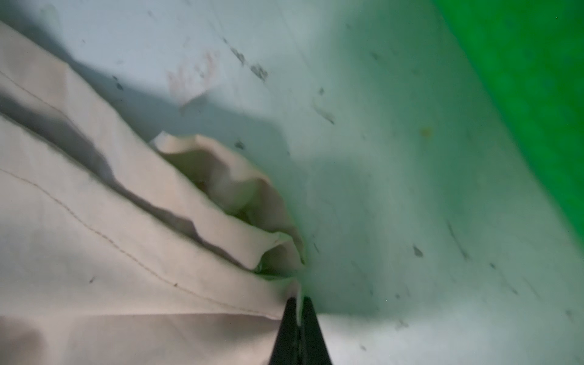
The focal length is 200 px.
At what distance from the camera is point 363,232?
3.61 inches

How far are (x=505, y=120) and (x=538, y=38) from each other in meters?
0.026

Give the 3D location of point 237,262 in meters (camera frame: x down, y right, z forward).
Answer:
(0.033, -0.027, 0.097)

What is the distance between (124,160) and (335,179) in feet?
0.319

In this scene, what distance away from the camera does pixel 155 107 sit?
0.339 feet

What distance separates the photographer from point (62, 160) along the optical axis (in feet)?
0.318

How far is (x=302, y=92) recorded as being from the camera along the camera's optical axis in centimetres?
9.1

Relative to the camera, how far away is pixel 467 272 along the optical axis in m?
0.084

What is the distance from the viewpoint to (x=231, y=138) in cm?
9.8

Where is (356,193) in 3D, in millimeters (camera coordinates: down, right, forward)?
(3, 27, 91)

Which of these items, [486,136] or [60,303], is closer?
[486,136]

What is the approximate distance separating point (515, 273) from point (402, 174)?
0.056 m

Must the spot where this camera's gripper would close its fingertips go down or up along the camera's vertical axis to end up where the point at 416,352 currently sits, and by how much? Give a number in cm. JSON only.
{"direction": "down", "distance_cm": 1.9}

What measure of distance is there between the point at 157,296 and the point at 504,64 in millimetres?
165

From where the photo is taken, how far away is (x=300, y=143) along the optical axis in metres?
0.093

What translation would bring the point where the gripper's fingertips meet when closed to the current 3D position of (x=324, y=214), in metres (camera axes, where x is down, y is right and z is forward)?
(-0.039, 0.014, 0.000)

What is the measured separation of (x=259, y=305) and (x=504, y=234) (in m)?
0.106

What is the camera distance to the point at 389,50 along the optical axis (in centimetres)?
8.3

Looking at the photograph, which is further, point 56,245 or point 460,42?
point 56,245

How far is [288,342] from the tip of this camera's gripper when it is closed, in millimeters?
27

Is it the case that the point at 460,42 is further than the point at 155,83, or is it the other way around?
the point at 155,83

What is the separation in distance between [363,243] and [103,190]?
121 mm

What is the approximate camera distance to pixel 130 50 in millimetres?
105

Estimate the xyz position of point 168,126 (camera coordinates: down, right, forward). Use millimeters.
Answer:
(-28, -63, 102)

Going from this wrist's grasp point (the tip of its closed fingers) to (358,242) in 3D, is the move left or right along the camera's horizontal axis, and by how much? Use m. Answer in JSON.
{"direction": "right", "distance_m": 0.029}
